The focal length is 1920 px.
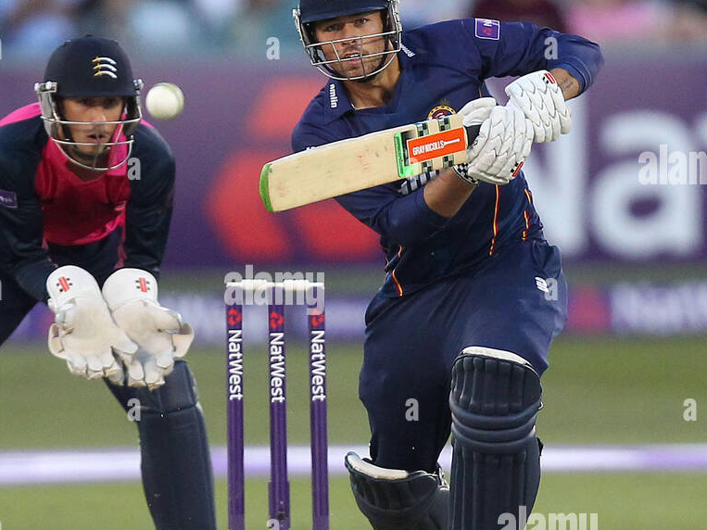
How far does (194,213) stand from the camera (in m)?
12.5

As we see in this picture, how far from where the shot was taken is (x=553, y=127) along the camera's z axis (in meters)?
5.35

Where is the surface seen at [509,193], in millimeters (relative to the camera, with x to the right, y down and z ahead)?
(467, -215, 5805)

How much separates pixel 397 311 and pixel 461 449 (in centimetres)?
64

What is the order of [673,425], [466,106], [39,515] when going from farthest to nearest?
[673,425]
[39,515]
[466,106]

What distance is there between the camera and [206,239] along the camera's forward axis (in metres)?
12.5

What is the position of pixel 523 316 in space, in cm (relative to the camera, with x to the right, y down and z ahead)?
(49, 15, 553)

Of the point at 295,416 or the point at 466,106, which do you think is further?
the point at 295,416

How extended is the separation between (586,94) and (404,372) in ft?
22.8

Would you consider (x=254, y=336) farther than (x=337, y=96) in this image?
Yes

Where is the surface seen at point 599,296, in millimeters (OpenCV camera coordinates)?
(1611, 211, 12687)

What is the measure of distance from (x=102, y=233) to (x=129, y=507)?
2219mm

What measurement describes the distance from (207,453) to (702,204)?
264 inches

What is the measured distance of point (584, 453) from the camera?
9.47m

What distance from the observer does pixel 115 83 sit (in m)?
5.95

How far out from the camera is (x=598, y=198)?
40.8ft

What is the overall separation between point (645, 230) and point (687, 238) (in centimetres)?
27

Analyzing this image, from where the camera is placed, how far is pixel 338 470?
9101 millimetres

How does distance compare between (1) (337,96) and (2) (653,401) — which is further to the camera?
(2) (653,401)

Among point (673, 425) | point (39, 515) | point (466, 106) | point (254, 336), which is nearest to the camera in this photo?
point (466, 106)

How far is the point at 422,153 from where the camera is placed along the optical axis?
530 cm

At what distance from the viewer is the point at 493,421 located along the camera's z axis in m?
5.31

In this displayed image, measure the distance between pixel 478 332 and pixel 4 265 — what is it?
5.78 feet
